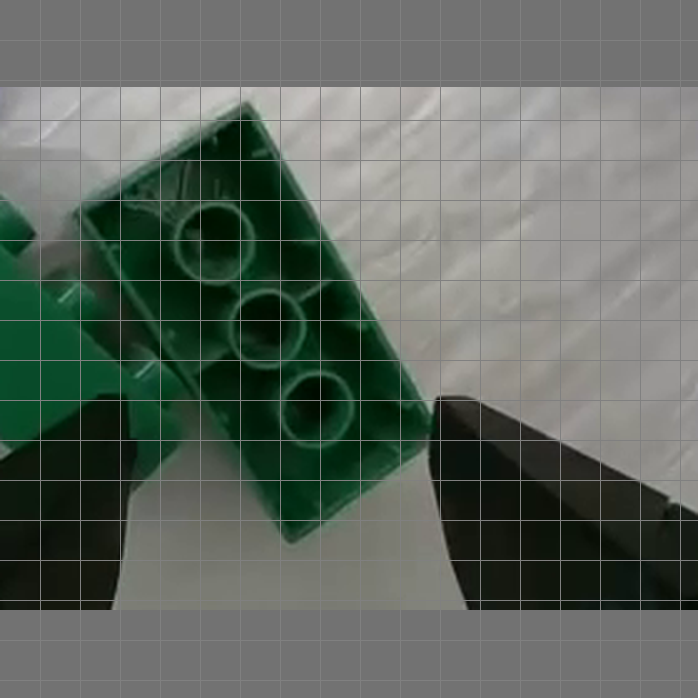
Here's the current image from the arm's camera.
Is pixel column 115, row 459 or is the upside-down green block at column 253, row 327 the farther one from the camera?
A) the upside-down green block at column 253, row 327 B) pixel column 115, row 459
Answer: A) the upside-down green block at column 253, row 327
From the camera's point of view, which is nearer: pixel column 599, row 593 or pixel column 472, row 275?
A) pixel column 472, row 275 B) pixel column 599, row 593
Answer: B) pixel column 599, row 593
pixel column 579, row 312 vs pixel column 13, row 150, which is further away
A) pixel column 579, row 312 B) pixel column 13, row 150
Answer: A) pixel column 579, row 312
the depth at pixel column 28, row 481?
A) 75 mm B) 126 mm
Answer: A) 75 mm
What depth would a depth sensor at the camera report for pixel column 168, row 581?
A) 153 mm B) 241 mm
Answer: A) 153 mm
